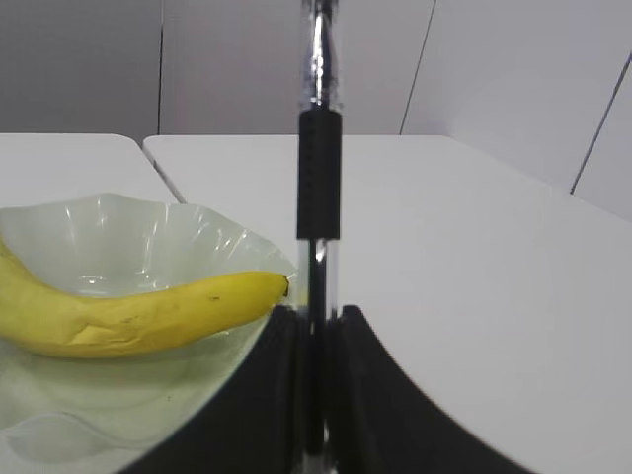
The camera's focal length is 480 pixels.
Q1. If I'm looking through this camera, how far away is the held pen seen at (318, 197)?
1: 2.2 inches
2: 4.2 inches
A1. 2

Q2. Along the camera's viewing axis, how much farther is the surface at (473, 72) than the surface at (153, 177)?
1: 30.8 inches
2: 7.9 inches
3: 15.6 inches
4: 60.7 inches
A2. 3

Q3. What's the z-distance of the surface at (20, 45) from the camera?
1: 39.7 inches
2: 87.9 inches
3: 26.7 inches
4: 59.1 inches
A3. 1

